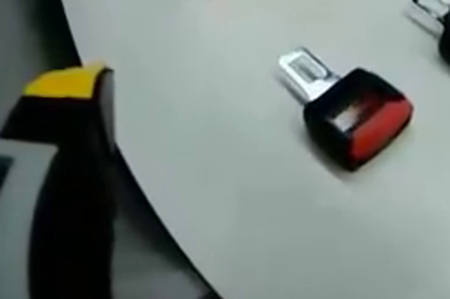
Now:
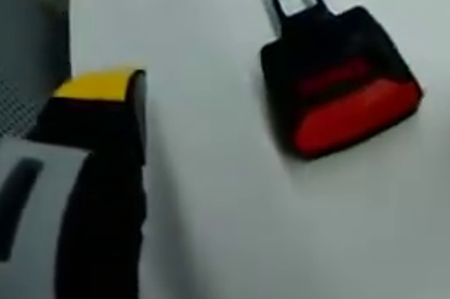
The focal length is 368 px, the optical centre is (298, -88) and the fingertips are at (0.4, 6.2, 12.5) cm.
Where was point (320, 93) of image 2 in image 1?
[356, 118]
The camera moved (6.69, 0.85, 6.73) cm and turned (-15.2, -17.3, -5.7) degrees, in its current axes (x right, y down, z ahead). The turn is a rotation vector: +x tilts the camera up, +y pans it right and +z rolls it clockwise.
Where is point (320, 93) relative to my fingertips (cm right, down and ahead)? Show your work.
Match in image 1: (356, 118)
Lens distortion: significant, but it mostly cancels in the depth
Without the rotation = (356, 118) rotated by (15.2, 17.3, 5.7) degrees = (450, 25)
Shift in x = 450 - 320 = 130 px
Pixels from centre = 450 - 298 = 152 px
Depth = (focal length × move right - pixels from centre × move ahead) / shift = (368 × 6.69 - 152 × 6.73) / 130 = (2461.92 - 1022.96) / 130 = 1438.96 / 130 = 11.1 cm
Right of the camera ≈ 0.7 cm
Down from the camera ≈ 5.9 cm
From the fingertips = (right, down, depth) - fingertips = (0.7, 5.9, 11.1) - (0.4, 6.2, 12.5) = (0.3, -0.3, -1.4) cm
Would the fingertips close on that exact spot? yes
